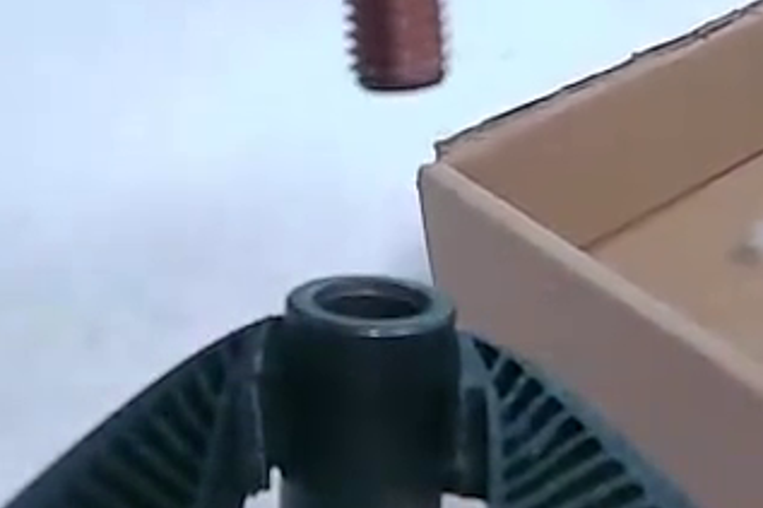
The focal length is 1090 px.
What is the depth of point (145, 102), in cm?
35.5
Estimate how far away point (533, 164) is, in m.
0.23
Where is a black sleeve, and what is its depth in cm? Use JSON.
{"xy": [364, 446], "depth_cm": 11.6}
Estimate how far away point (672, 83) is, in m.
0.24
